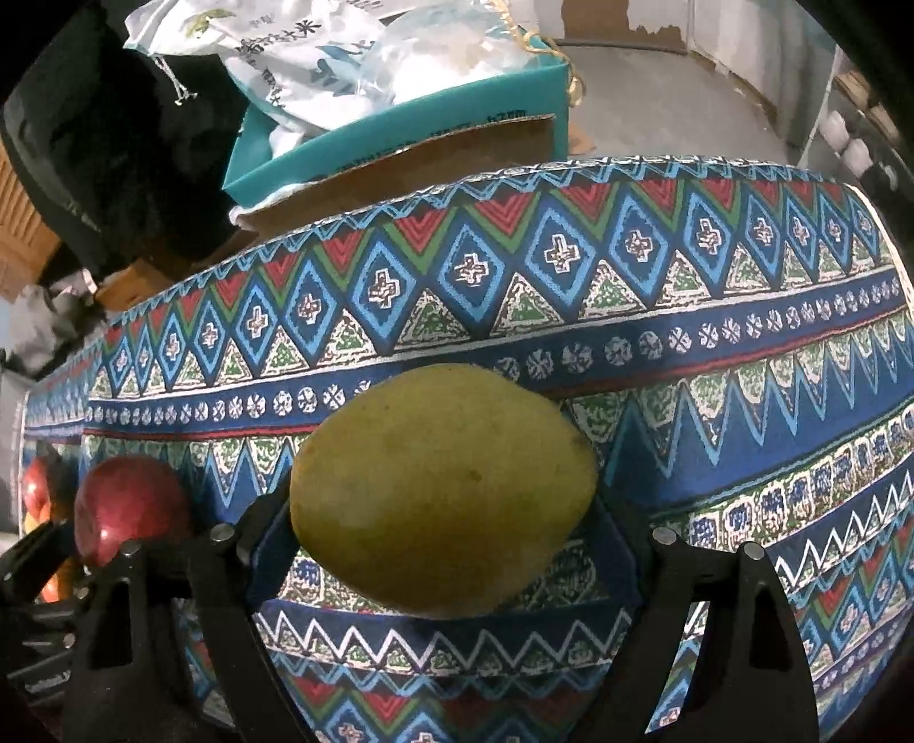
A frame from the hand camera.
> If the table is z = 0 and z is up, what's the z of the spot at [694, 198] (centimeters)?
1.5
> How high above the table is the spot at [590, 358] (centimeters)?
0.0
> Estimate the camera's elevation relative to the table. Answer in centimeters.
12.8
